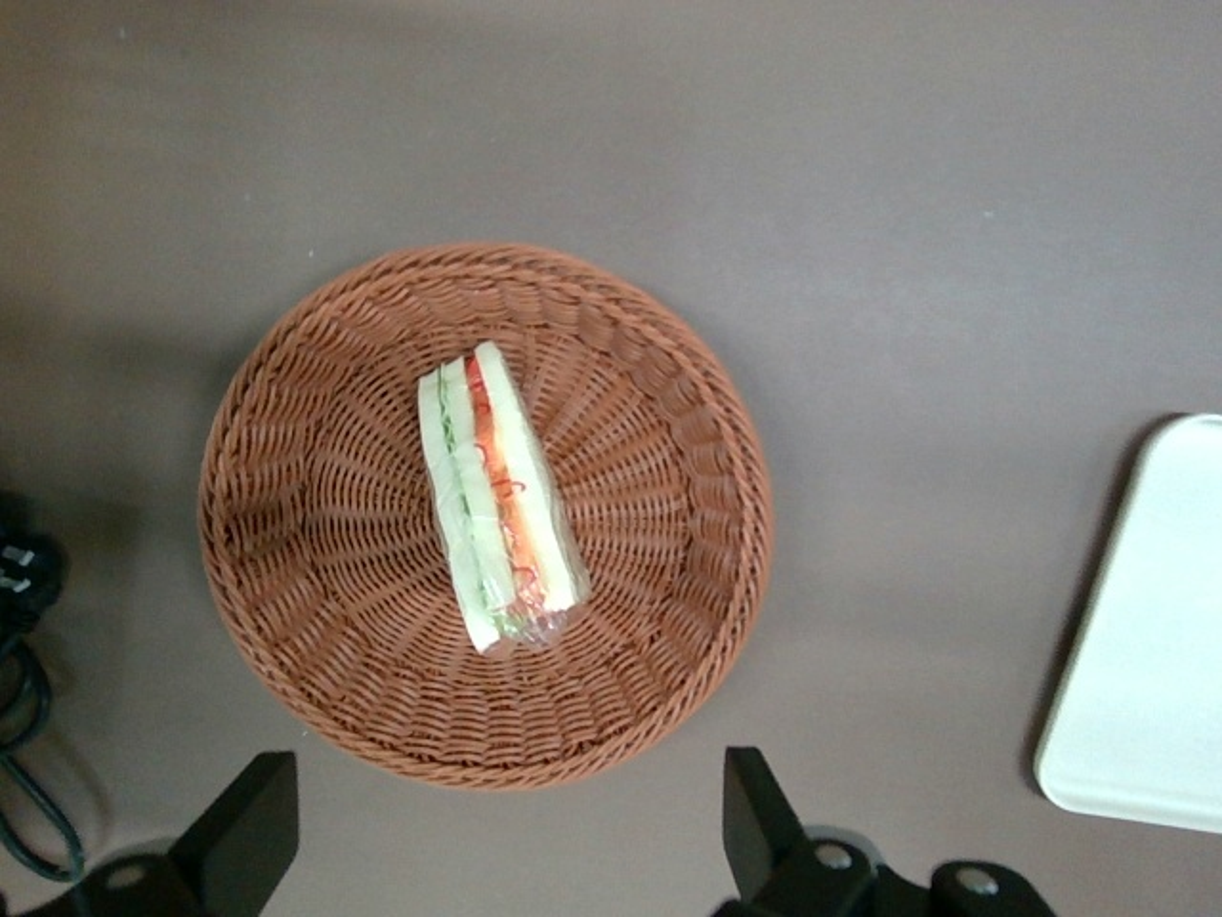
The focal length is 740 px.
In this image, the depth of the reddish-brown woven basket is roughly 17 in.
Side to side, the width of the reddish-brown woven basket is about 11 in.
